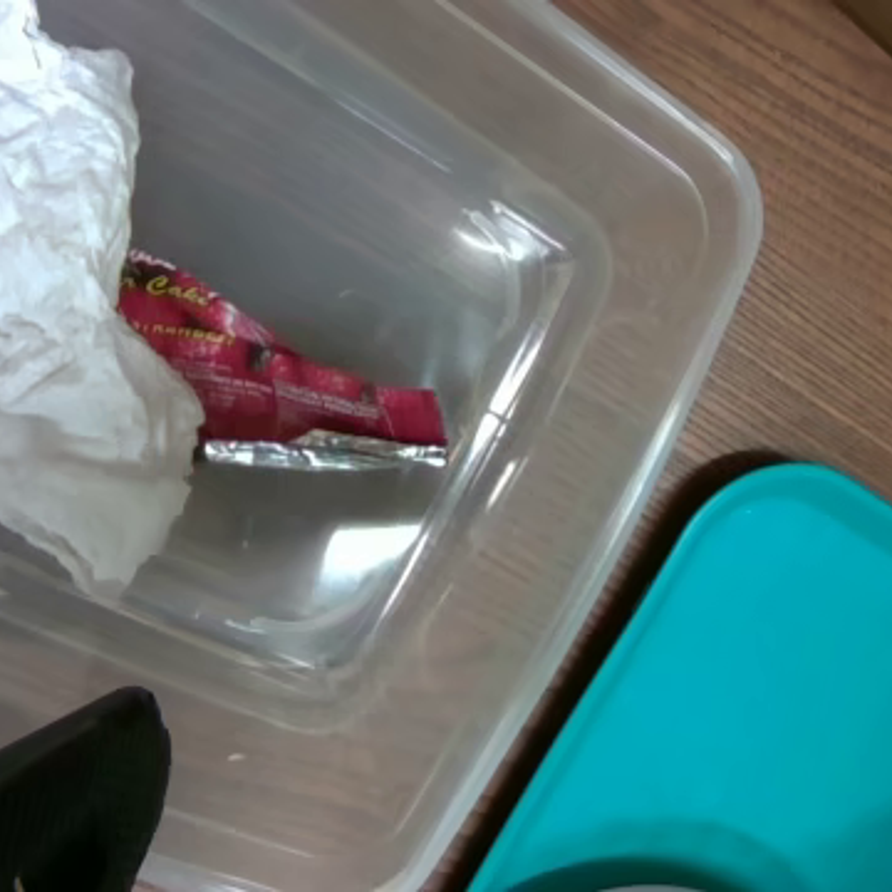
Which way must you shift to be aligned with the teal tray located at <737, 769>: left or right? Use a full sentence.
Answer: The teal tray located at <737, 769> is positioned to the gripper's right.
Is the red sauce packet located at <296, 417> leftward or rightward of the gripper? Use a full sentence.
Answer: Horizontally, the red sauce packet located at <296, 417> is offset from the gripper to the left.
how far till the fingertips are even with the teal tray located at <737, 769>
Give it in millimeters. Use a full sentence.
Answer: The forward distance from the fingertips along the approach axis to the teal tray located at <737, 769> is 153 mm.
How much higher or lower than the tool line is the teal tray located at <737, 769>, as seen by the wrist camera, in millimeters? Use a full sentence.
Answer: In the wrist camera image, the vertical offset of the teal tray located at <737, 769> from the gripper's pointing line is 176 mm down.
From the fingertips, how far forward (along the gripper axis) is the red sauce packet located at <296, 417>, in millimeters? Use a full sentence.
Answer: The forward offset of the red sauce packet located at <296, 417> from the gripper's fingertips along the gripper's pointing direction is 128 mm.
